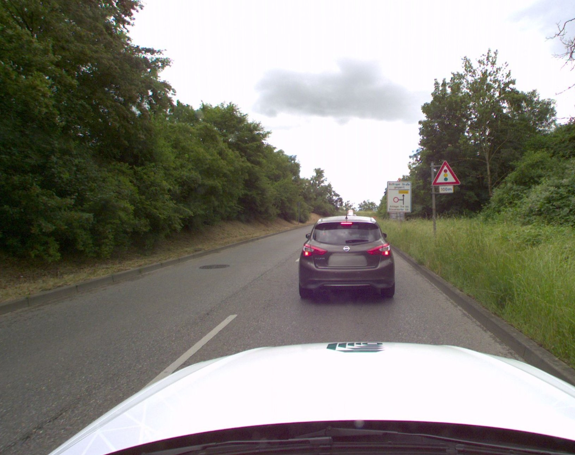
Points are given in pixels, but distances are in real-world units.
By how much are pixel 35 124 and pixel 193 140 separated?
932 centimetres

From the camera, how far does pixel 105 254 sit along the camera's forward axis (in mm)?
10690

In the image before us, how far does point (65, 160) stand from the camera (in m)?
10.2

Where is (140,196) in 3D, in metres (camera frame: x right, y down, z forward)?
(-4.67, -1.04, 12.31)

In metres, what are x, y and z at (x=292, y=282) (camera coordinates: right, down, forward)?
(0.19, 1.23, 7.91)

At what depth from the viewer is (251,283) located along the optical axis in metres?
8.10

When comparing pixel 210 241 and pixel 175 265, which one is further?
pixel 210 241

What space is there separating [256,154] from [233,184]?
8.74m

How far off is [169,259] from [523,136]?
1281 inches

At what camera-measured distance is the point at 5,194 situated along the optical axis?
893 centimetres

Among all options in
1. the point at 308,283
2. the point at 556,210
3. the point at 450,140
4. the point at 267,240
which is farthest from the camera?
the point at 450,140

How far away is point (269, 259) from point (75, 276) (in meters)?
5.28

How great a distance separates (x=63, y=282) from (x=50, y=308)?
1371 millimetres

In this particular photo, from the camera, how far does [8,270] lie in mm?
8780

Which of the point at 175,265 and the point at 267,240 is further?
the point at 267,240

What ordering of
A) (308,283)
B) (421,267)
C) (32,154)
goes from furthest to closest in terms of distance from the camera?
(32,154) → (421,267) → (308,283)

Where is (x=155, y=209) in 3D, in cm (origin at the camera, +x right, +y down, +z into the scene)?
(-430, -63, 1256)

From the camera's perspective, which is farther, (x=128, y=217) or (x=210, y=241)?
(x=210, y=241)

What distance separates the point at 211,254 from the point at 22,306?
734cm

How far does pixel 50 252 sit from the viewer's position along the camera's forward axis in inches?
372

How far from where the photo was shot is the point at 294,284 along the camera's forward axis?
24.8 feet

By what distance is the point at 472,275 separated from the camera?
5.56 m

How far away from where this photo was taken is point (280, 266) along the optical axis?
407 inches
